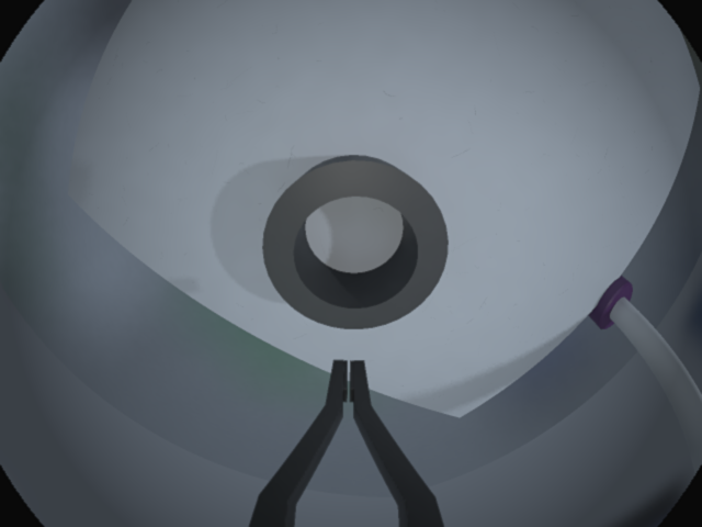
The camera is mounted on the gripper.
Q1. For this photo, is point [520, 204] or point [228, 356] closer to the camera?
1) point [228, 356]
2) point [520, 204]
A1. 2

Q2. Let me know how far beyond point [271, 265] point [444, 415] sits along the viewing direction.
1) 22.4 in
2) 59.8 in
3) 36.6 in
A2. 2

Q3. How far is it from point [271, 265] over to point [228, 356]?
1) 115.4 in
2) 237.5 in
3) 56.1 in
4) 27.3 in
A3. 3

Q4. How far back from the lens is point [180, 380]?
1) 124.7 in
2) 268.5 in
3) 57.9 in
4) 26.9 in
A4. 3

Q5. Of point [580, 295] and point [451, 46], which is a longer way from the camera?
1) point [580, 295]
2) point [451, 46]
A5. 1

